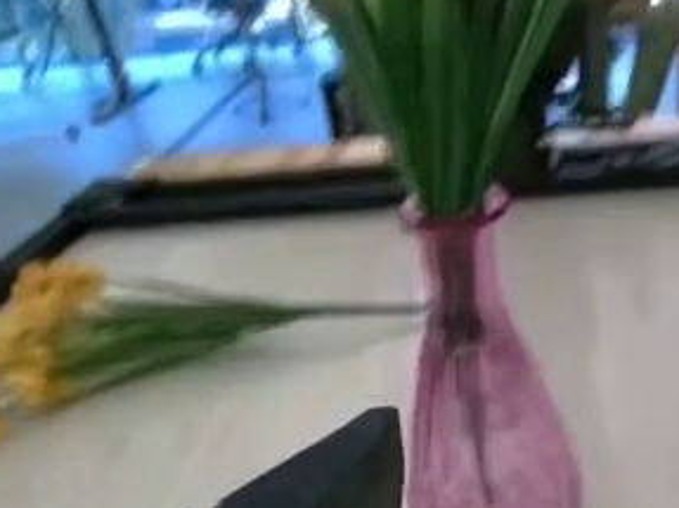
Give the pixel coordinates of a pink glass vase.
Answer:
(483, 447)

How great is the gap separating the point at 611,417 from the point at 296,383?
16.9 cm

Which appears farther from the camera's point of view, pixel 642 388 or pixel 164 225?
pixel 164 225

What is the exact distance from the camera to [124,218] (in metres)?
0.67

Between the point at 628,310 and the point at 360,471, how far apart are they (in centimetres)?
36.8

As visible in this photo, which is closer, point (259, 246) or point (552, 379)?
point (552, 379)

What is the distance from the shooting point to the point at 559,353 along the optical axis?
15.49 inches

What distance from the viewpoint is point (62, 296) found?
49.0 centimetres

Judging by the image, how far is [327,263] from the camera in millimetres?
547

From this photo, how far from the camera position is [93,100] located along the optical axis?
438.4cm

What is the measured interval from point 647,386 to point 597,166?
0.26m

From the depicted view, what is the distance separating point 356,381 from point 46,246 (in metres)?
0.33

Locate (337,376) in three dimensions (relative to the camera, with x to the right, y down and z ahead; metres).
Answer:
(0.000, 0.066, 0.418)

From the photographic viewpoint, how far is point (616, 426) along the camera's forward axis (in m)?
0.33

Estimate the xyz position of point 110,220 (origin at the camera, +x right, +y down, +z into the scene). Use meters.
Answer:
(-0.179, -0.025, 0.677)

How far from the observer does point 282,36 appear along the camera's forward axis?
4263 millimetres

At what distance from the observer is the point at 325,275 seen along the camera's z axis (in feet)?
1.74
